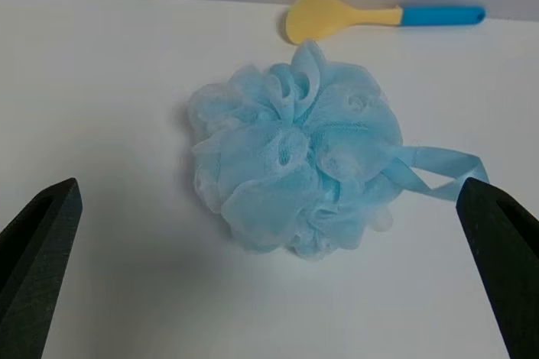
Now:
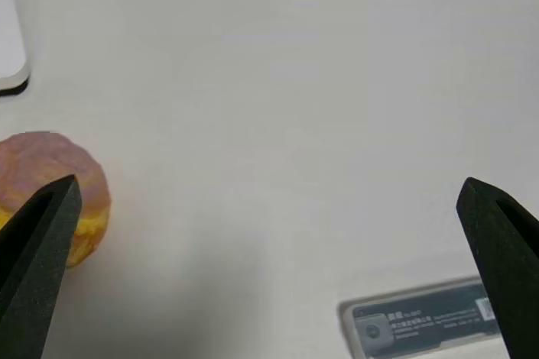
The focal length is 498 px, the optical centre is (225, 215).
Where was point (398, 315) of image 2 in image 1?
out of view
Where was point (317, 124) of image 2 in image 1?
[303, 297]
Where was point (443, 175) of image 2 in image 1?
[437, 332]
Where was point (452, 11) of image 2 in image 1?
[439, 112]
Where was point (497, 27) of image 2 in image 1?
[490, 123]
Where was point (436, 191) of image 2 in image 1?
[431, 354]
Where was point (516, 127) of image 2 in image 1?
hidden
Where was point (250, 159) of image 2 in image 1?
[239, 354]
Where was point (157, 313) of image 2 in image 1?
out of view
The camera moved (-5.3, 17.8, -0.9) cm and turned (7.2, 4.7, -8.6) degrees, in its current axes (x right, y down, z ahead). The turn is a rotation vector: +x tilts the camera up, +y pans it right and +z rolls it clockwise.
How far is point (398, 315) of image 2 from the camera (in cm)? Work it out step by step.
In image 1: out of view, so can't triangulate
Estimated depth ≈ 28.9 cm
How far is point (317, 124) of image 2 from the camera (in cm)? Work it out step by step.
In image 1: (303, 297)
Lens distortion: small
Corrected for the turn = (303, 297) rotated by (-7.2, -4.7, 8.6) degrees = (245, 370)
Shift in y = 370 − 124 = 246 px
Pixels from centre = 370 − 215 = 155 px
Depth = (focal length × move down − pixels from centre × move ahead) ÷ shift = (498 × 17.8 − 155 × (-0.9)) ÷ 246 = (8864.4 − (-139.5)) ÷ 246 = 9003.9 ÷ 246 = 36.6 cm
